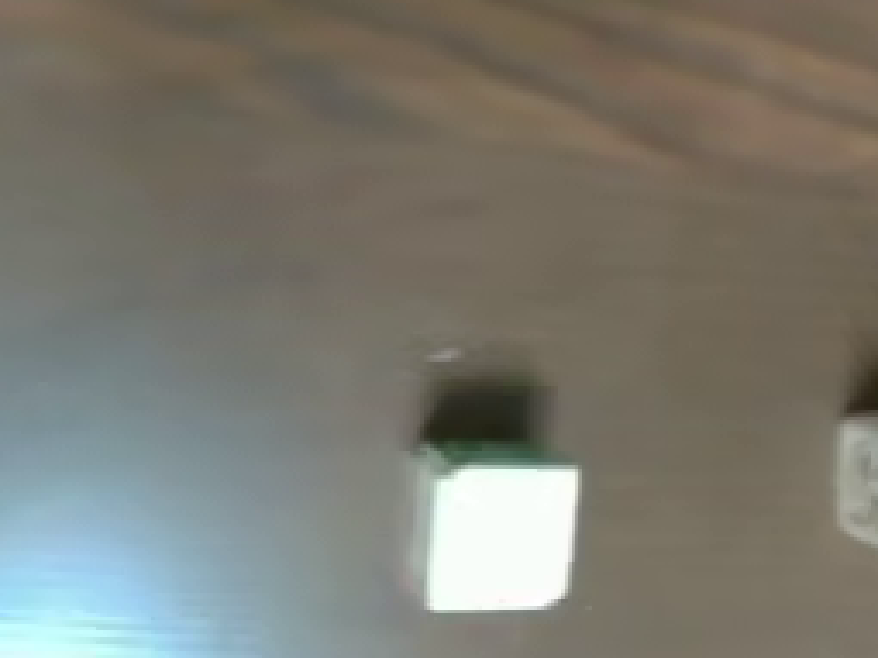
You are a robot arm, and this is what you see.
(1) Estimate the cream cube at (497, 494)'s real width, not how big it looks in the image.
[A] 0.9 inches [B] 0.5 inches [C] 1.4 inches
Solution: [C]
